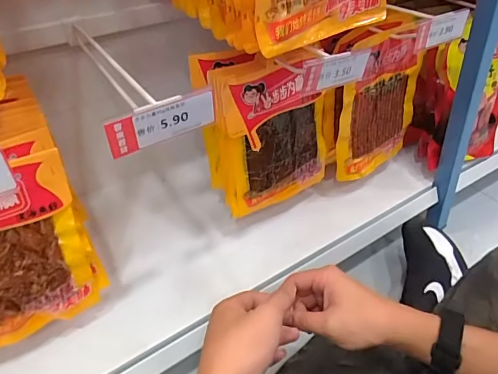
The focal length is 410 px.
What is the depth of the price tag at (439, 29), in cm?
54.9
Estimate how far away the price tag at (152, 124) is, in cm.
36.6
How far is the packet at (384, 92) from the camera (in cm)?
68.4
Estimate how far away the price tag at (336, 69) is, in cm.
46.8
